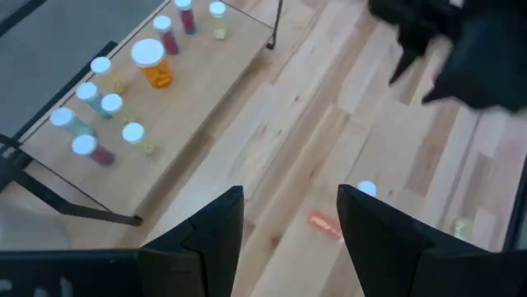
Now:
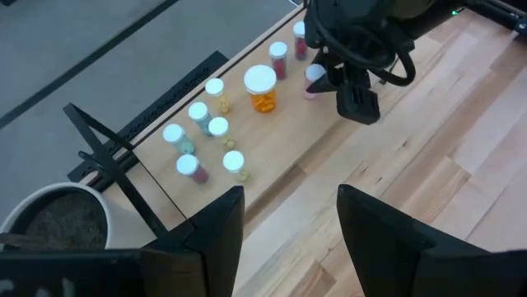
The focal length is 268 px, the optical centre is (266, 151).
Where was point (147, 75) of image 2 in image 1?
[36, 81]
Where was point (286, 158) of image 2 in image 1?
[191, 126]
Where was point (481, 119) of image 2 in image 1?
[353, 68]
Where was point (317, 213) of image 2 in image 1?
[230, 171]
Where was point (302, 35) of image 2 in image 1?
[185, 7]
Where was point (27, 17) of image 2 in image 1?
out of view
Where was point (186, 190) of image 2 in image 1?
[92, 174]
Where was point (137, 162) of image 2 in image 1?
[32, 159]
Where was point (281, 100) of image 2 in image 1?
[177, 73]
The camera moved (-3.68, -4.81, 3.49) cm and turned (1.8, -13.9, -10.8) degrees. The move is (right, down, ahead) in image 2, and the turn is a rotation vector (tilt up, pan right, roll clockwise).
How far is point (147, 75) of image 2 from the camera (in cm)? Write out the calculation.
Same point in image 1: (36, 81)
Lens distortion: small
Without the rotation = (36, 81) rotated by (-1.8, 13.9, 10.8) degrees = (145, 69)
Parallax in y = 69 - 75 = -6 px, too small to triangulate
Estimated depth ~ 158.2 cm
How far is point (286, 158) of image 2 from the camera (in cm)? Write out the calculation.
Same point in image 1: (191, 126)
Lens distortion: small
Without the rotation = (191, 126) rotated by (-1.8, 13.9, 10.8) degrees = (263, 128)
Parallax in y = 128 - 158 = -30 px
Pixels from centre = 128 - 151 = -23 px
Depth = (focal length * move down - pixels from centre * move ahead) / parallax = (268 * (-4.81) - (-23) * 3.49) / (-30) = (-1289.08 - (-80.27)) / (-30) = -1208.81 / (-30) = 40.3 cm
